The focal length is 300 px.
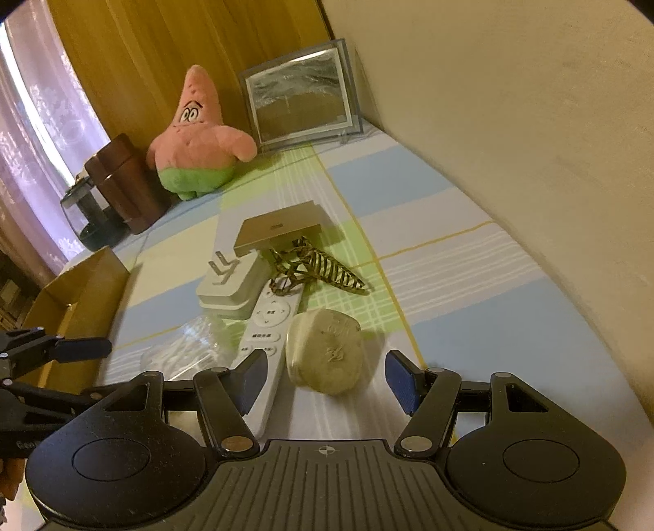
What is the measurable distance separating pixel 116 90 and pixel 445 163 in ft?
2.034

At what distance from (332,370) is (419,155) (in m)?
0.322

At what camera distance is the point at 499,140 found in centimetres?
19.2

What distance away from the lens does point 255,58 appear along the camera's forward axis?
0.456m

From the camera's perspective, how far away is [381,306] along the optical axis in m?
0.225

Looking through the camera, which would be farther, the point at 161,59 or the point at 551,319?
the point at 161,59

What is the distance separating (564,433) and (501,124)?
217mm

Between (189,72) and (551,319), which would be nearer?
(551,319)

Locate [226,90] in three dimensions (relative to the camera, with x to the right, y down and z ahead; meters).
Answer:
(-0.193, -0.372, 0.484)

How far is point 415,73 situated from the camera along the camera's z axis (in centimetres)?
26.7

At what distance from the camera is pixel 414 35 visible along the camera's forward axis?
0.222 metres

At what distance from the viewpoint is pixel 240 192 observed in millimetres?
462

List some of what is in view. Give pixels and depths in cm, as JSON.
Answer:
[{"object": "cream plug adapter", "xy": [234, 287], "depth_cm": 25.4}, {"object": "open cardboard box", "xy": [82, 294], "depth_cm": 30.0}, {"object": "brown canister", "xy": [123, 184], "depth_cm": 46.6}, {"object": "remote", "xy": [266, 327], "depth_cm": 22.8}, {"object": "wall", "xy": [531, 123], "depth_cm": 14.7}, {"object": "pink star plush", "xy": [196, 143], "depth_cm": 43.5}]

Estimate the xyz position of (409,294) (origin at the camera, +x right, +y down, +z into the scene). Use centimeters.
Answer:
(6.3, 0.9, 22.4)

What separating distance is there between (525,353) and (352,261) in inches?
6.41

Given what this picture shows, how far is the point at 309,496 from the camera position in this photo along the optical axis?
0.043m

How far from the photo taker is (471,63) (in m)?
0.172
